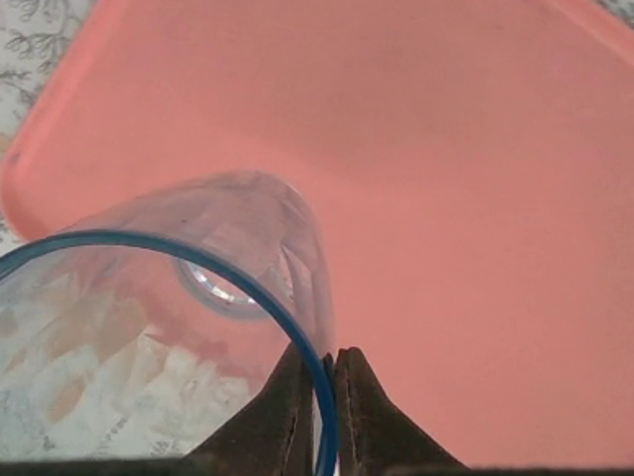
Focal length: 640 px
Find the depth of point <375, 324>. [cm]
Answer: Approximately 34.8 centimeters.
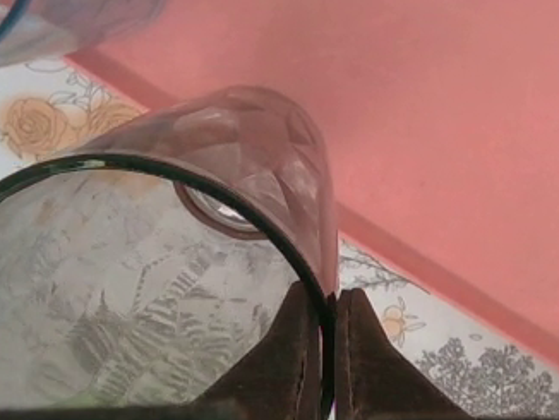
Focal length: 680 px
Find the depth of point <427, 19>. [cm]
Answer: Approximately 28.6 centimeters.
